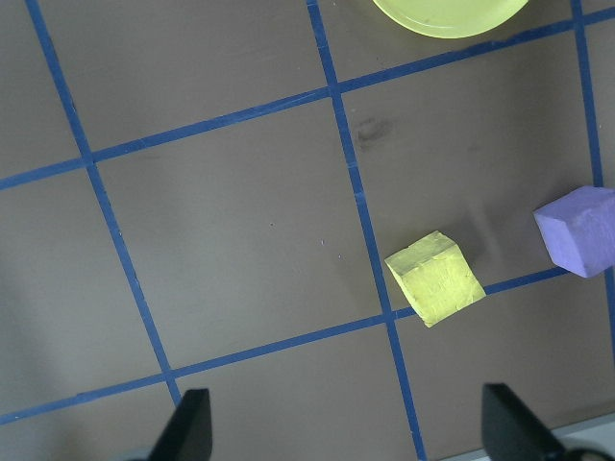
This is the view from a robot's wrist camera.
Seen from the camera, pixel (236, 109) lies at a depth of 16.5 inches.
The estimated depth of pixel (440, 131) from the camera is 17.0 inches.
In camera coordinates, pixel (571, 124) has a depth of 17.1 inches.
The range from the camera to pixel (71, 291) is 17.9 inches.
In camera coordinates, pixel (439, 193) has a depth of 17.5 inches.
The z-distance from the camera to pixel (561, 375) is 19.7 inches.
